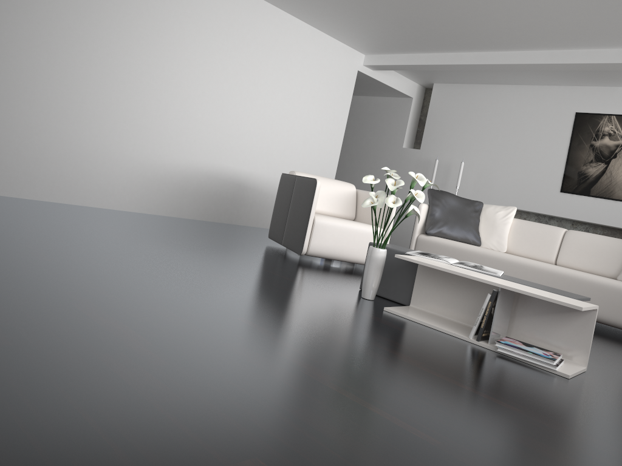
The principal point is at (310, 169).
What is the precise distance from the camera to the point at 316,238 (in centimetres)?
416

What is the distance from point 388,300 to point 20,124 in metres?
3.21

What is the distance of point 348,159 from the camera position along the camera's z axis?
29.1ft

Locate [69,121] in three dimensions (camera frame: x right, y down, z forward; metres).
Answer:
(-2.06, -0.41, 4.57)

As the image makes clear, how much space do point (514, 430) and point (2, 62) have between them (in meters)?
4.26

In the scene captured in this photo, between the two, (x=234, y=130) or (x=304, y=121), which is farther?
(x=304, y=121)

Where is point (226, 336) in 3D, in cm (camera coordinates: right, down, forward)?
(-30, 59, 189)

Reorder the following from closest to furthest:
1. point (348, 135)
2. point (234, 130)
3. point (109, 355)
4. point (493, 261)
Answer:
1. point (109, 355)
2. point (493, 261)
3. point (234, 130)
4. point (348, 135)

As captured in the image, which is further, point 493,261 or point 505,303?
point 493,261

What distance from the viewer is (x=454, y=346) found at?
2471 millimetres

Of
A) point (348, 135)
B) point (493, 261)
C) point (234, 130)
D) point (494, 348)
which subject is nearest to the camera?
point (494, 348)

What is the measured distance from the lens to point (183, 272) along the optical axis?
2.81 m

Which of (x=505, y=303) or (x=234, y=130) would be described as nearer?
(x=505, y=303)

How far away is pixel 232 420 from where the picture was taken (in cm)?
126

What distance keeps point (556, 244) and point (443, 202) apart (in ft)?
3.39

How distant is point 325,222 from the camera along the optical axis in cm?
418

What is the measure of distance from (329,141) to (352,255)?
2.88 metres

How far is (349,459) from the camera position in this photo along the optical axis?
1.19 meters

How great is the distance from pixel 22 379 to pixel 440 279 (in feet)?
7.60

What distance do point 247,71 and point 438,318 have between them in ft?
12.3

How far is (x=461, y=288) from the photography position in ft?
9.78

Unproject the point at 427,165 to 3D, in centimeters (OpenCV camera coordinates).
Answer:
(170, -5, 783)

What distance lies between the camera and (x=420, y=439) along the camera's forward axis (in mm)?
1376
